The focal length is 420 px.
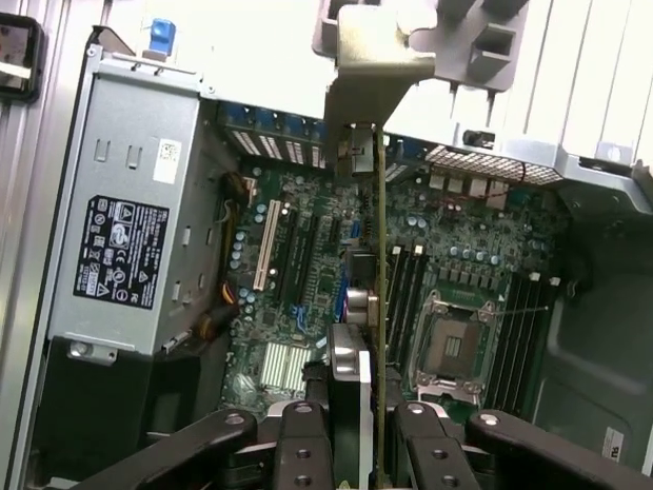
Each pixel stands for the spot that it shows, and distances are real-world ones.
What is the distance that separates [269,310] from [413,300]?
0.141 metres

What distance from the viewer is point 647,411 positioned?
0.275m

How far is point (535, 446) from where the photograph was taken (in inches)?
3.46

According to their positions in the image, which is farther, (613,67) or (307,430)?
(613,67)

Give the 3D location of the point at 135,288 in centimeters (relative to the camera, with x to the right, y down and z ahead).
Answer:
(-11.9, 2.7, 25.6)

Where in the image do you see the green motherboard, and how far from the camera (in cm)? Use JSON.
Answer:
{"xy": [307, 258], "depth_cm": 39.6}

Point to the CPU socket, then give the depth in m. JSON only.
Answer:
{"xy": [453, 347], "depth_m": 0.406}

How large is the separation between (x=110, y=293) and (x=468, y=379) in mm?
329

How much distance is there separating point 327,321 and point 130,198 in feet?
0.717

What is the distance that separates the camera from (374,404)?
0.124 meters

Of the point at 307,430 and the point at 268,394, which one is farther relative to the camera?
the point at 268,394

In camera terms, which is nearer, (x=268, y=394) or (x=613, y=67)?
(x=268, y=394)

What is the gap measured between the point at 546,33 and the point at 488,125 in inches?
4.53

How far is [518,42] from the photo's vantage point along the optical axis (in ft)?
1.394

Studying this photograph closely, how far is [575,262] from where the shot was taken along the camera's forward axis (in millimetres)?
390

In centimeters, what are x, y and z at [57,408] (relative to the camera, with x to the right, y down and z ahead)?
(-16.9, 10.3, 25.6)

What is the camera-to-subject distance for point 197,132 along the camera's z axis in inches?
10.29

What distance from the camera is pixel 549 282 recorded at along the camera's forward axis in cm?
39.9

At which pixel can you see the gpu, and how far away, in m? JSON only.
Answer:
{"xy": [379, 299], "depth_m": 0.128}

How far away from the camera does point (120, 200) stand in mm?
255
